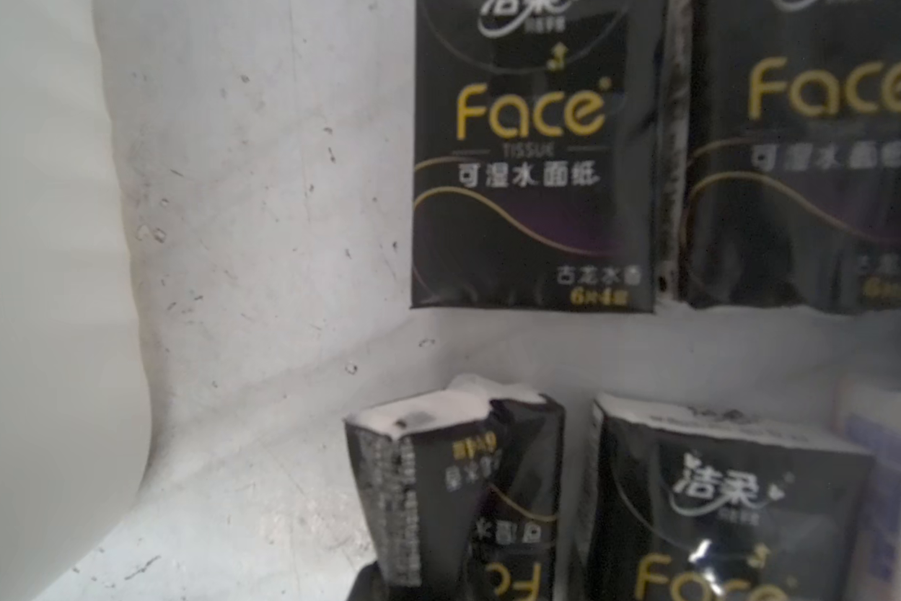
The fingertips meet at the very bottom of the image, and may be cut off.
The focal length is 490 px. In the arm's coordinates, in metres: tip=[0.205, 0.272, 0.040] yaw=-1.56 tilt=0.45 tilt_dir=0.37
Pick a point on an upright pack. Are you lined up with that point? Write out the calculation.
Upright pack: pixel (459, 480)
Spot straight below the gripper: (427, 589)
Offset right in the image ≈ 0.008 m
Offset up in the image ≈ 0.027 m
Image right, in the arm's axes = (cos(yaw), sin(yaw)) = (cos(-1.56), sin(-1.56)) = (0.011, -1.000)
Image up, in the arm's axes = (-sin(yaw), cos(yaw)) = (1.000, 0.011)
Move = offset right × image right + offset up × image up = 0.008 × (0.011, -1.000) + 0.027 × (1.000, 0.011) = (0.027, -0.008) m
Goal = tip + move = (0.205, 0.272) + (0.027, -0.008) = (0.232, 0.264) m
Length of the move = √(0.027² + (-0.008)²) = 0.028 m
Lined up (within 0.02 m)? 0.028 ≥ 0.02, so no
